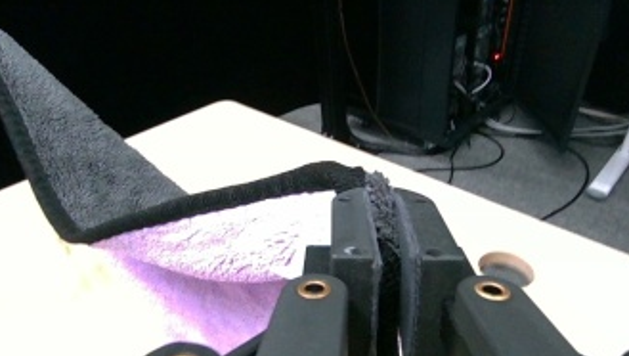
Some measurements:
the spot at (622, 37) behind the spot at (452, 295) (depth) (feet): 5.6
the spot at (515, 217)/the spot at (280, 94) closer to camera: spot at (515, 217)
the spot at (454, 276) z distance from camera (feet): 0.2
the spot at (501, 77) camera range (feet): 6.5
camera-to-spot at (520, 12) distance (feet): 6.0
